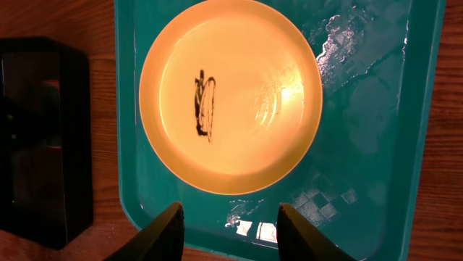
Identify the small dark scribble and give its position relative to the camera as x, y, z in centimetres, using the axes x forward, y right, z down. 24.7, -2.6, -4.5
